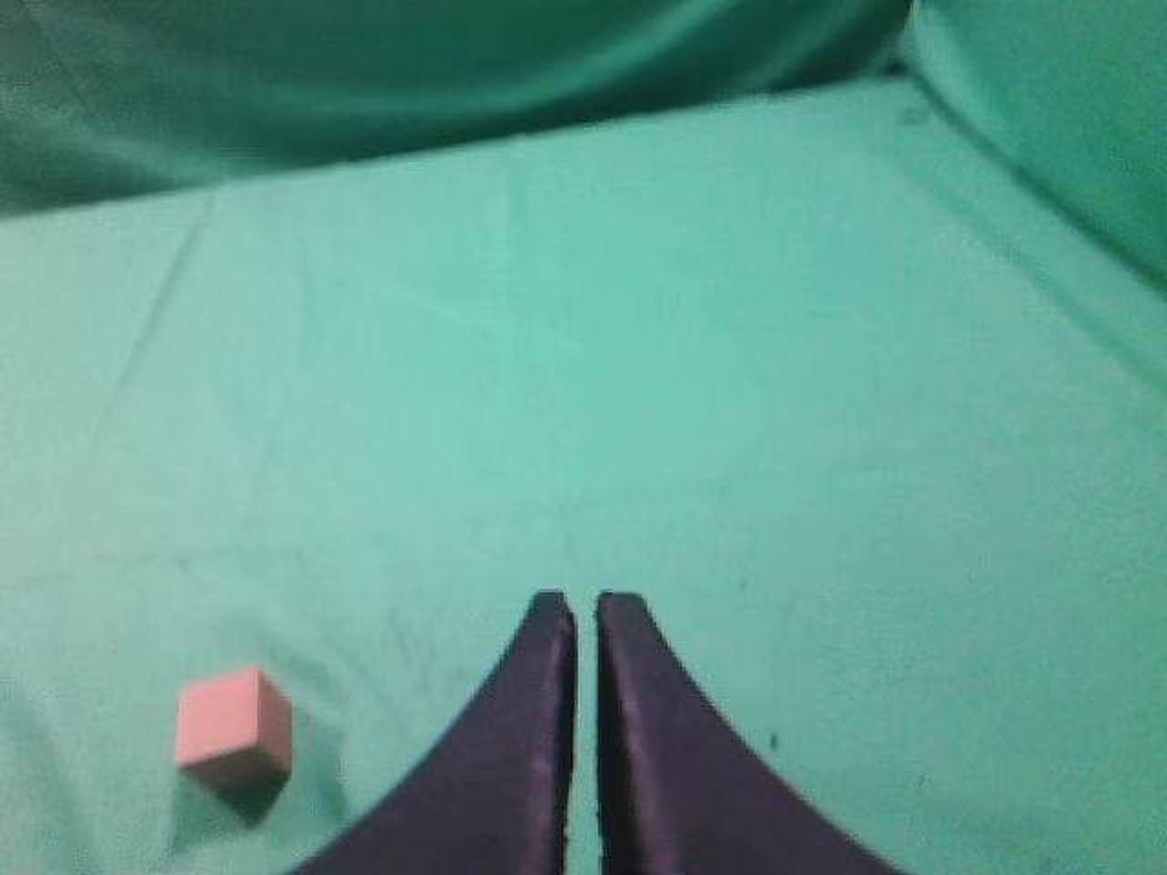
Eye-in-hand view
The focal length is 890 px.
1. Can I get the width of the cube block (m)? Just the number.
0.038
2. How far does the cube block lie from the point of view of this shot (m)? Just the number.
0.318
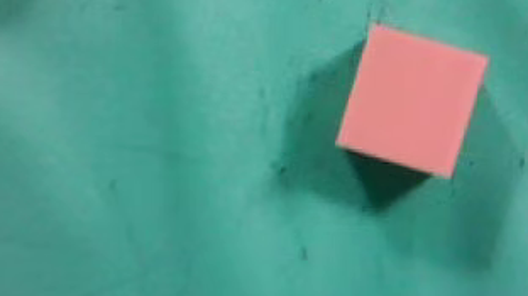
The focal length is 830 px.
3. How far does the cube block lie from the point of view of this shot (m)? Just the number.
0.210
